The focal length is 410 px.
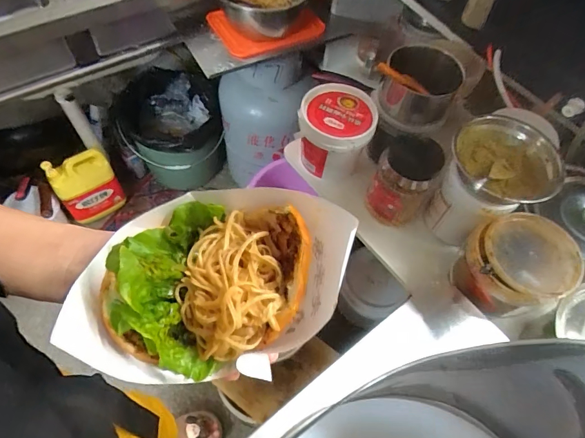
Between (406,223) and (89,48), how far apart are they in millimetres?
883

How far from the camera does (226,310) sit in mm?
230

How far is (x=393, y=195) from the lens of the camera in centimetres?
67.5

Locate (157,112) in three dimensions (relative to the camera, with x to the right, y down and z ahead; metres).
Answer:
(-0.498, -0.392, 1.490)

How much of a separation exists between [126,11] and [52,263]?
1031mm

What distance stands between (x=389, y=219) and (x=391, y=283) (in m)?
0.62

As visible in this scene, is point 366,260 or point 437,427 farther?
point 366,260

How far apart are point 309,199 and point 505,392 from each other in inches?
16.65

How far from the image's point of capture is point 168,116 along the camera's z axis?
4.912ft

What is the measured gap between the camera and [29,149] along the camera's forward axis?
1476 mm

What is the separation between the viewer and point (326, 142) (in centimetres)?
65.2

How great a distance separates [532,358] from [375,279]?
2.685 feet

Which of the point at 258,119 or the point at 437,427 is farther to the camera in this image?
the point at 258,119

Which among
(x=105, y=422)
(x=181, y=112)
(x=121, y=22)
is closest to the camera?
(x=105, y=422)

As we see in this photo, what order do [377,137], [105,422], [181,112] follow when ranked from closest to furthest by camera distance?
[105,422] < [377,137] < [181,112]

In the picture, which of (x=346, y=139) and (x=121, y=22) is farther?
(x=121, y=22)

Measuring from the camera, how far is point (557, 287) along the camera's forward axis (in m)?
0.54

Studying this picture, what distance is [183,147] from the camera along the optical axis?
4.396 feet

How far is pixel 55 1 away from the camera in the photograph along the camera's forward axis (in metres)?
0.94

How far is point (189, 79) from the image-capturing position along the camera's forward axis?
145.6 centimetres

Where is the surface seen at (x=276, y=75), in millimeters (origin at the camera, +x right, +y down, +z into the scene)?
(-42, -379, 1065)

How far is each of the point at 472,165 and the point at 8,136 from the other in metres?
1.55

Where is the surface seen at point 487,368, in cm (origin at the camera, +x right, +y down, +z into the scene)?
(24.3, 18.7, 50.7)
